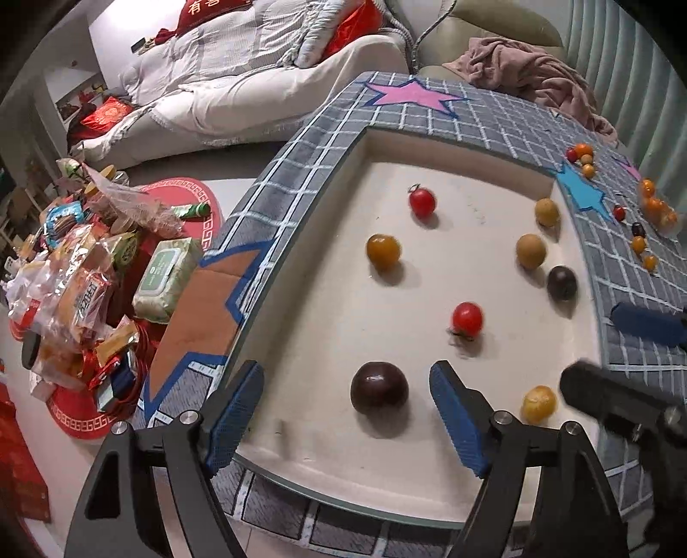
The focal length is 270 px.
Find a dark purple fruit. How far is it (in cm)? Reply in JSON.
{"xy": [378, 387], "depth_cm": 11.7}
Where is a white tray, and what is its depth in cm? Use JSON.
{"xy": [326, 343], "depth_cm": 15.3}
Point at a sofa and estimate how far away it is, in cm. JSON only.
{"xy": [257, 77], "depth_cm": 82.4}
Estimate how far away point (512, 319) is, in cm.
15.0
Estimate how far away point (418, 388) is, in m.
0.135
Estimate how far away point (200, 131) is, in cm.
100.2
